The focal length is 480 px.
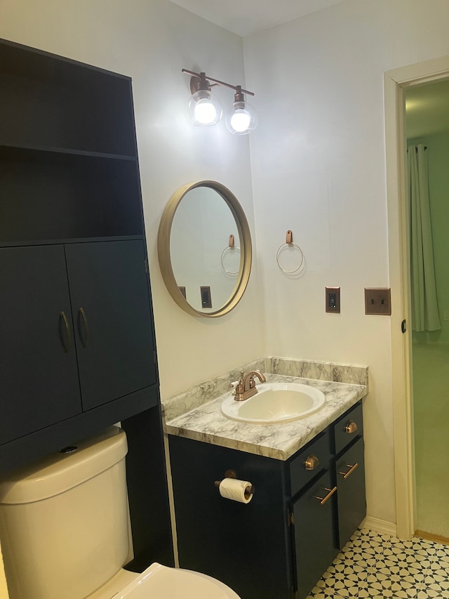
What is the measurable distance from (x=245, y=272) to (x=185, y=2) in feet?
3.90

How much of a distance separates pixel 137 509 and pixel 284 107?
1902 mm

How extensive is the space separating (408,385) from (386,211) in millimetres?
800

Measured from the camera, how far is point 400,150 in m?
2.09

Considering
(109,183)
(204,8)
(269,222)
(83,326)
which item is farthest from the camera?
(269,222)

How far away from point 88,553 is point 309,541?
83 centimetres

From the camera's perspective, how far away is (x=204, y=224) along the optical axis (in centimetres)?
214

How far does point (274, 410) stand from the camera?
2.20m

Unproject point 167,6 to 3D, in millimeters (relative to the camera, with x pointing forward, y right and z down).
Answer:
(1965, -235, -1201)

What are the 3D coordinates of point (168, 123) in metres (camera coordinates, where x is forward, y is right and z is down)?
(1.97, -0.23, -0.73)

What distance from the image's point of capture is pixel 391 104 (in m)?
2.04

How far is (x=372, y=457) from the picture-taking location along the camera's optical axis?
2279 millimetres

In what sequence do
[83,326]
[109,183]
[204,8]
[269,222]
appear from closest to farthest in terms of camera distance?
[83,326], [109,183], [204,8], [269,222]

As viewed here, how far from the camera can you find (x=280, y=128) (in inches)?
92.3

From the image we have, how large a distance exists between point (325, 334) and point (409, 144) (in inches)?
144

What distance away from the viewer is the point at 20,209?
1.48 metres

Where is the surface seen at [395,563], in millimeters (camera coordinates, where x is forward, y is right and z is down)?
(2064, 737, 1138)

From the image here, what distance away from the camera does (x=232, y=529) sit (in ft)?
5.87

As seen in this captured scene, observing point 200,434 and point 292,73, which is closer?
point 200,434

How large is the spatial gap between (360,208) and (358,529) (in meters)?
1.54

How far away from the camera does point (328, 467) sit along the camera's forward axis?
195 centimetres

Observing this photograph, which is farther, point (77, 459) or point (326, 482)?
point (326, 482)

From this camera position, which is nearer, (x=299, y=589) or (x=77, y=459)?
(x=77, y=459)
